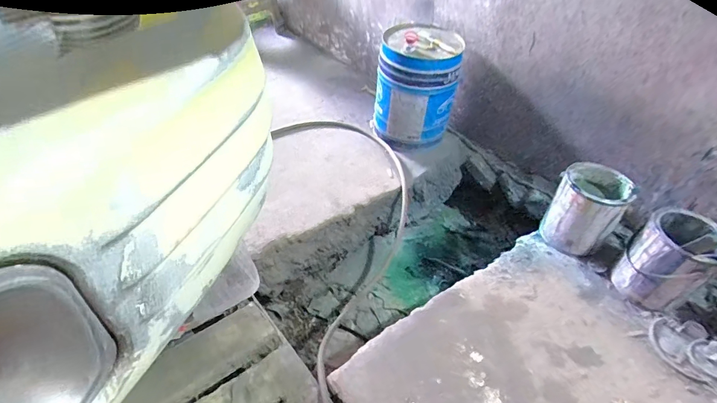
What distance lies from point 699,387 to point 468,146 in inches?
36.08

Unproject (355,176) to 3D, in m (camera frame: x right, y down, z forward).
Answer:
(-0.009, -0.084, 1.335)

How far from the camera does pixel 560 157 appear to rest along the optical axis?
1225mm

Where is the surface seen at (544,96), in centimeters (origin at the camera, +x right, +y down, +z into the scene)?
(56.1, -31.7, 120.5)

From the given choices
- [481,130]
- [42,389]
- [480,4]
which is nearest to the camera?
[42,389]

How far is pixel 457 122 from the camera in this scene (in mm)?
1482

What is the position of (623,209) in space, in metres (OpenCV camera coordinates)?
(0.664, 0.019, 1.003)

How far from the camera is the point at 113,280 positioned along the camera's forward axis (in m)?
0.179

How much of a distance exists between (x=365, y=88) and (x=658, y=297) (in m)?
1.284

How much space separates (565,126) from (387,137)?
56.5 cm

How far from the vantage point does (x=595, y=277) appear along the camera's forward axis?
3.482ft

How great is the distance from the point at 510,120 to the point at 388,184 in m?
0.462

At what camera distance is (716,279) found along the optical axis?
35.95 inches

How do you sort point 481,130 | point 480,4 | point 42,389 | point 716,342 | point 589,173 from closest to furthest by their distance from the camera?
point 42,389
point 716,342
point 589,173
point 480,4
point 481,130

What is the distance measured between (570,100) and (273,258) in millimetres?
945

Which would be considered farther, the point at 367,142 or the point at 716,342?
the point at 367,142

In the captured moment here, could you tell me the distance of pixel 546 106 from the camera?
121.1 cm

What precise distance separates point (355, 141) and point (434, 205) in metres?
0.371

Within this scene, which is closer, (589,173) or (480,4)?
(589,173)

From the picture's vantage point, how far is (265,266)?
1.089m

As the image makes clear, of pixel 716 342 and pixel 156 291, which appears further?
pixel 716 342

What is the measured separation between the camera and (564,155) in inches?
47.67

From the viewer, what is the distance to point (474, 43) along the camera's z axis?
1333mm
